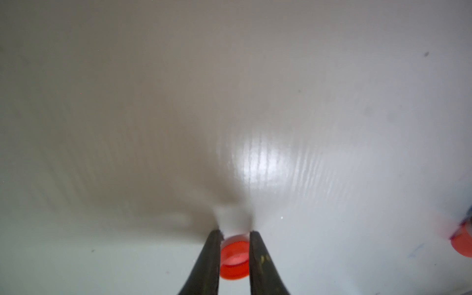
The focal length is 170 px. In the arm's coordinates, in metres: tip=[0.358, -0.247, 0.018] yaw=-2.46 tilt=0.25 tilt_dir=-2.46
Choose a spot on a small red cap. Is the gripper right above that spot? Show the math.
Small red cap: at (235, 253)
Where the gripper would land: (235, 239)
Error right in the image ≈ -0.001 m
Error up in the image ≈ -0.007 m
Image right, in the arm's axes = (cos(yaw), sin(yaw)) = (cos(-2.46), sin(-2.46)) = (-0.777, -0.630)
Image up, in the arm's axes = (-sin(yaw), cos(yaw)) = (0.630, -0.777)
Move = error right × image right + error up × image up = -0.001 × (-0.777, -0.630) + (-0.007) × (0.630, -0.777) = (-0.004, 0.006) m
Goal = tip + move = (0.358, -0.247) + (-0.004, 0.006) = (0.354, -0.241) m
Length of the move = √((-0.004)² + 0.006²) = 0.007 m
Lined up (within 0.02 m)? 0.007 < 0.02, so yes
